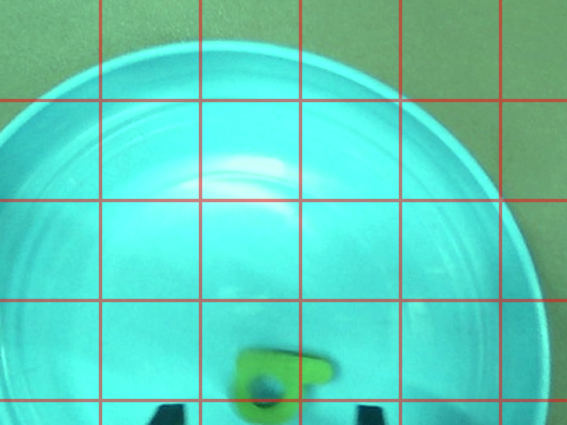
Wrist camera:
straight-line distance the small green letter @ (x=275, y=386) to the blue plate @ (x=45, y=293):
8.4cm
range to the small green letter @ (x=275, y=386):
19.7cm
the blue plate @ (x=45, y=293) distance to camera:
20.1cm
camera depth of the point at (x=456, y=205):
17.4cm
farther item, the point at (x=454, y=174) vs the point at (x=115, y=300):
The point at (x=115, y=300)
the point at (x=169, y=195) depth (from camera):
19.4cm
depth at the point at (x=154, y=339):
20.0cm
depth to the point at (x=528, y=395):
17.3cm
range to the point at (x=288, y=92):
17.9cm
